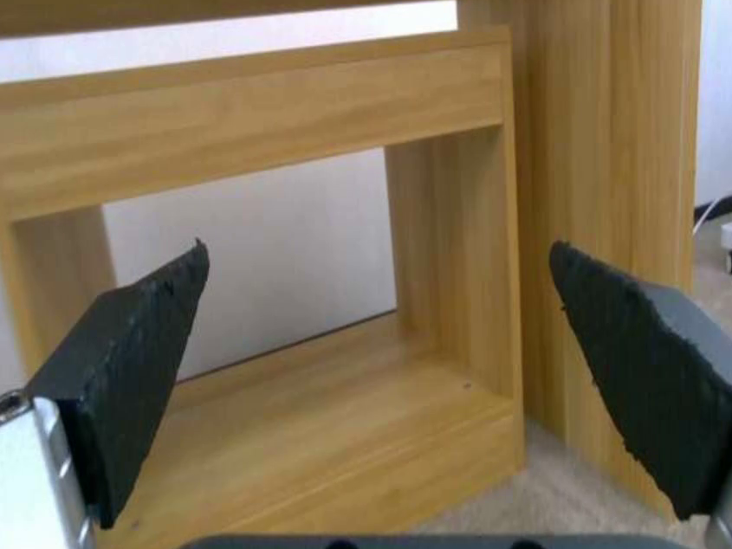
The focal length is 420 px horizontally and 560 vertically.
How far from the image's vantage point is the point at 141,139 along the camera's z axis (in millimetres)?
355

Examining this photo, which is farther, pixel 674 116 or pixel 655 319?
pixel 674 116

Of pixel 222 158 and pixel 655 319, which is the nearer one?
pixel 655 319

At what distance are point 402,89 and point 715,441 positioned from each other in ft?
1.335

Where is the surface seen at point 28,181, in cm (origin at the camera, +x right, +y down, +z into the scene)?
(-27.7, -5.7, 32.9)

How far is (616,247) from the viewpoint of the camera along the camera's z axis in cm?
53.1

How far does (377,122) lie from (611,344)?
367 millimetres

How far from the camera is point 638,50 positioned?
0.459 metres

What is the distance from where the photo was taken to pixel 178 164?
1.217 ft

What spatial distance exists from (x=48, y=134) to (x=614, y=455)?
0.710 meters

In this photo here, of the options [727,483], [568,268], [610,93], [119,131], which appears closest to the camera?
[727,483]

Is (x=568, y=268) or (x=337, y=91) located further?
(x=337, y=91)

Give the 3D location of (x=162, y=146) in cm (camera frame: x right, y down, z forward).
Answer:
(-18.0, -8.5, 36.2)

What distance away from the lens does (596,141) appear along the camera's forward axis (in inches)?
20.75

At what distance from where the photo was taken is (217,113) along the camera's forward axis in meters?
0.371

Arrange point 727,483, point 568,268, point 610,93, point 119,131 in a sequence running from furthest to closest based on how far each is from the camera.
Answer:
point 610,93 → point 119,131 → point 568,268 → point 727,483

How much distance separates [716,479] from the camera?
0.252ft

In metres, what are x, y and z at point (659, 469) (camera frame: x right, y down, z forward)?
(0.059, 0.029, 0.088)

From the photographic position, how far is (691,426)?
80 millimetres

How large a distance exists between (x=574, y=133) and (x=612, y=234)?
0.108 m

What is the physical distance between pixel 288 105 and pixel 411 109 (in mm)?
137

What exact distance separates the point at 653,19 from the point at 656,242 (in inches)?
7.05

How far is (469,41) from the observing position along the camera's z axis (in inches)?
18.49
